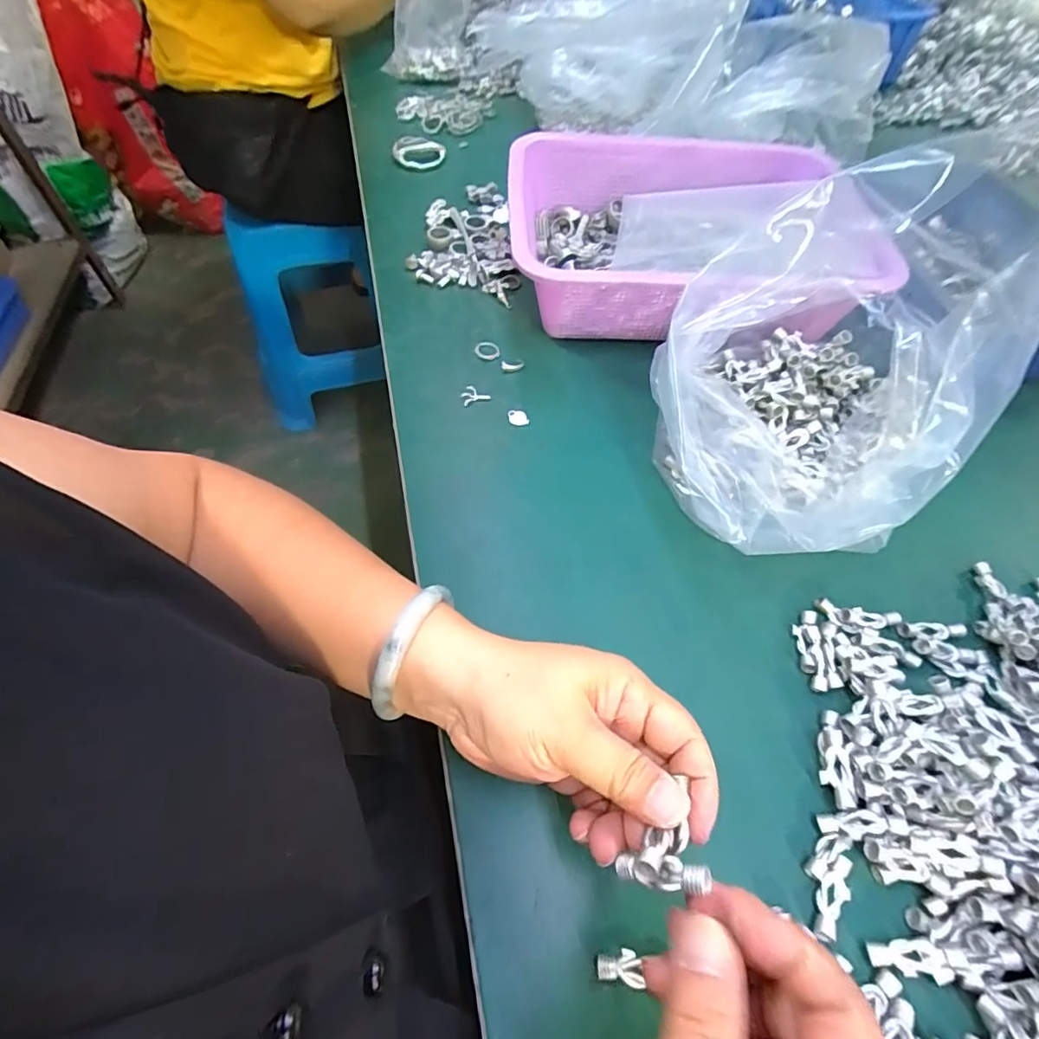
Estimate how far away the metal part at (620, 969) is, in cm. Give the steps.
Opposite edges: (594, 969), (642, 969)
Real size ~ 2.1 cm
Apparent size = 642 - 594 = 48 px
Focal length ~ 520 px
Distance from the camera = focal length * real size / apparent size = 520 * 2.1 / 48 = 22.8 cm
